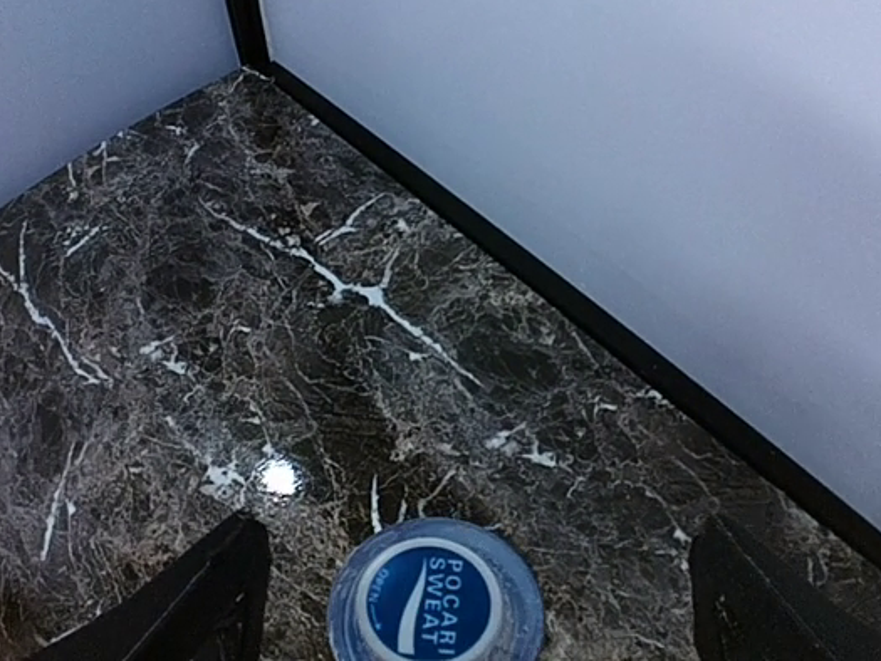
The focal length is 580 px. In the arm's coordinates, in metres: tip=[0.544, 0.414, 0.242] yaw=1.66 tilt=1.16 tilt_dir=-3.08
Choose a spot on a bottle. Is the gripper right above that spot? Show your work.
Bottle: at (413, 569)
Spot straight below the gripper: (473, 589)
Offset right in the picture ~ -0.016 m
Offset up in the picture ~ 0.005 m
Picture right, in the arm's axes = (cos(yaw), sin(yaw)) = (cos(1.66), sin(1.66)) = (-0.089, 0.996)
Picture up, in the arm's axes = (-sin(yaw), cos(yaw)) = (-0.996, -0.089)
Move = offset right * picture right + offset up * picture up = -0.016 * (-0.089, 0.996) + 0.005 * (-0.996, -0.089) = (-0.004, -0.016) m
New position = tip + move = (0.544, 0.414) + (-0.004, -0.016) = (0.540, 0.398) m
Distance to move = sqrt((-0.004)**2 + (-0.016)**2) = 0.016 m
Lined up (within 0.02 m)? 0.016 < 0.02, so yes
